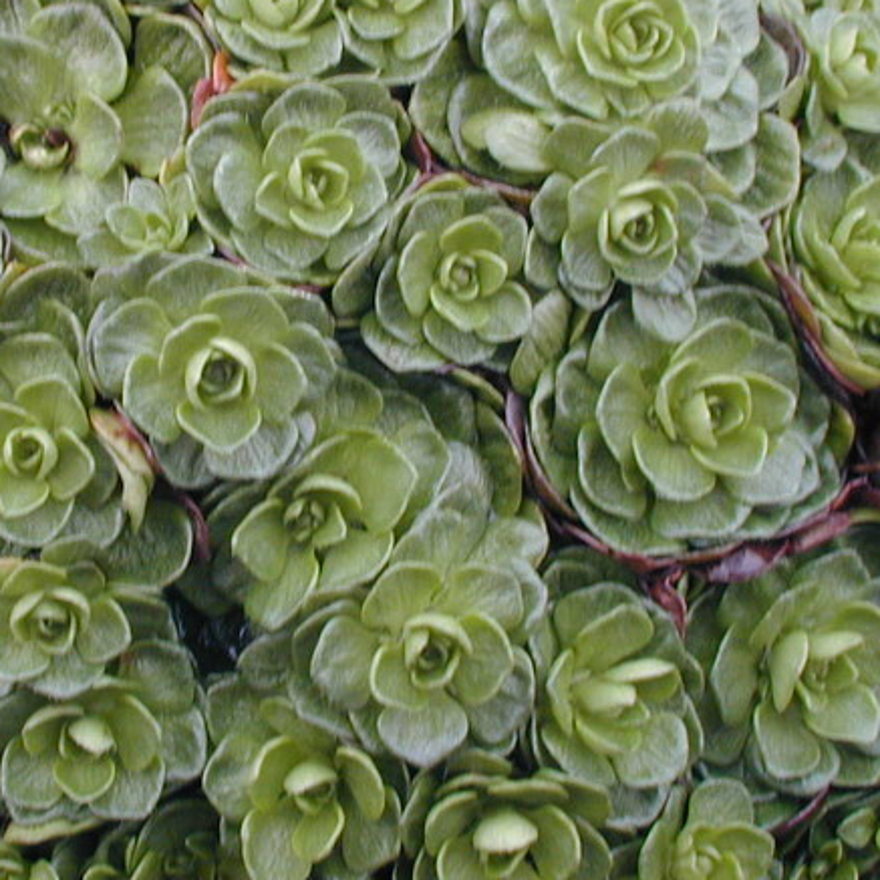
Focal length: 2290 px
What's the as-the-crow-flies distance from the rosette of leaves at (619, 13) to the succulent plant at (689, 427)? (in centimeters) No need to be exact. Format: JSON
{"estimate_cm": 5}
Does the succulent plant at (689, 427) measure less than 2 centimeters from side to side? Format: JSON
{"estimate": false}
Find the depth of the succulent plant at (689, 427). (in centimeters) No need to be exact. Format: JSON
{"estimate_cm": 27}
